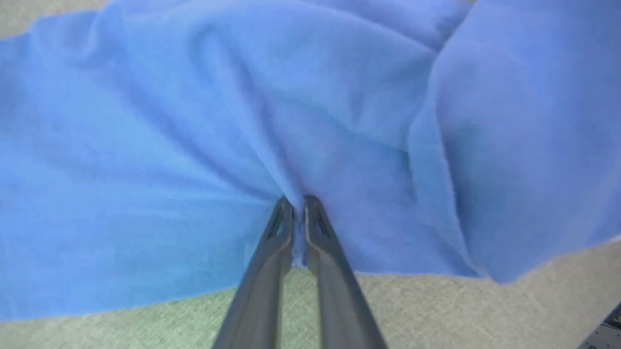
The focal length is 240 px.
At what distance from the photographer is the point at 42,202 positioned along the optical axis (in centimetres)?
9.7

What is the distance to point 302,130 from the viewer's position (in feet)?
0.334

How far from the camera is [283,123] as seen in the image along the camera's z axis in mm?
102

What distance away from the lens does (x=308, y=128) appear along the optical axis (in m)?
0.102

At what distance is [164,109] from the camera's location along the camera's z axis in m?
0.102

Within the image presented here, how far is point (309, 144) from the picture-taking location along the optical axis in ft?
0.334

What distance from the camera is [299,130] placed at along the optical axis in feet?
0.334

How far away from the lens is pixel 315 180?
0.102m

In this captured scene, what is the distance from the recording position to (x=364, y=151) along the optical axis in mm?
101
